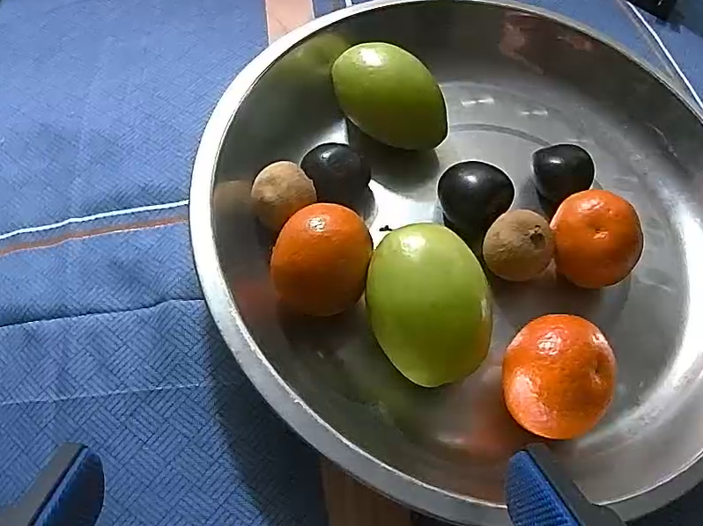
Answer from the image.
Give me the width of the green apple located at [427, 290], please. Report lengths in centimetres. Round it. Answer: approx. 4 centimetres
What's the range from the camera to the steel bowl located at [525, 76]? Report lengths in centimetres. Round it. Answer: approx. 24 centimetres
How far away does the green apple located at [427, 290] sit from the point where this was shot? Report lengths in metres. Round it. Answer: approx. 0.16 metres
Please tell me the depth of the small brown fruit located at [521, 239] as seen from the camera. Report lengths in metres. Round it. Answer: approx. 0.18 metres
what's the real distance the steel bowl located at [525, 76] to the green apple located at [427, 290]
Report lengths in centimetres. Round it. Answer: approx. 15 centimetres
